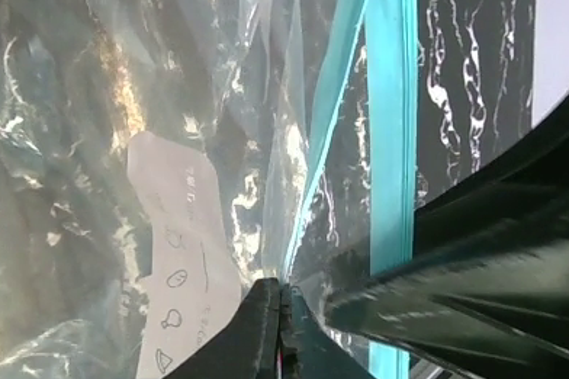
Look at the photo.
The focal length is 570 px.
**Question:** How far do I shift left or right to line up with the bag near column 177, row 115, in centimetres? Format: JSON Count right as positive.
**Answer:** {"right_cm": -5.5}

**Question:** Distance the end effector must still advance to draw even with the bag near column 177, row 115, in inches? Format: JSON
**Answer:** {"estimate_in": 5.8}

